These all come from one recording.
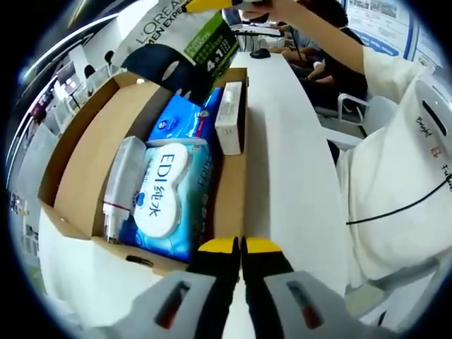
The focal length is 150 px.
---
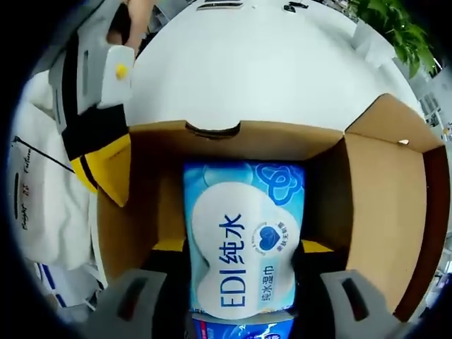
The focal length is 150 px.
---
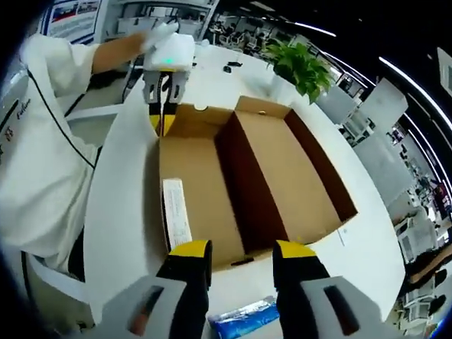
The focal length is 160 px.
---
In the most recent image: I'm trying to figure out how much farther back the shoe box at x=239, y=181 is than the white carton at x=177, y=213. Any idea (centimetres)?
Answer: It's 11.9 centimeters deeper.
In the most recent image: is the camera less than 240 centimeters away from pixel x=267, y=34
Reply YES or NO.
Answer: NO.
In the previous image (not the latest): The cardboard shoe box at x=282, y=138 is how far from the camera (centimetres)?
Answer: The cardboard shoe box at x=282, y=138 sits about 7.7 centimeters away.
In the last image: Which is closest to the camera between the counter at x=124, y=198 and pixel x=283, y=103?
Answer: The counter at x=124, y=198 is nearer.
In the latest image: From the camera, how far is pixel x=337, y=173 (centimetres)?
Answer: It's 26.3 centimeters away.
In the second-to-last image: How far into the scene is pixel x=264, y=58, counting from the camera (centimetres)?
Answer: It's roughly 19.5 centimeters from the lens.
